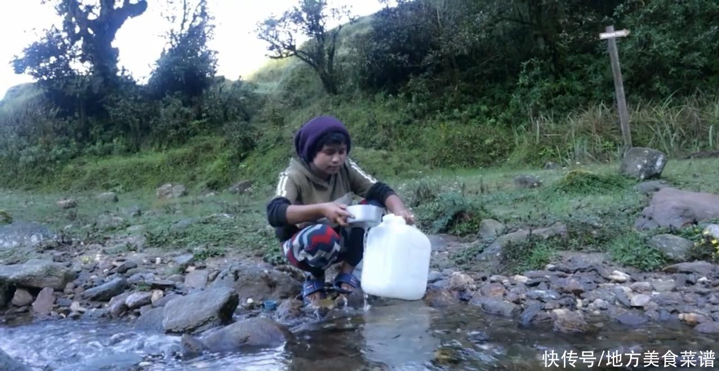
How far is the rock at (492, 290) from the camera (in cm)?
391.8
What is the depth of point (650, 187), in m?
6.60
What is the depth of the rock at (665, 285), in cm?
376.0
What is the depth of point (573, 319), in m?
3.23
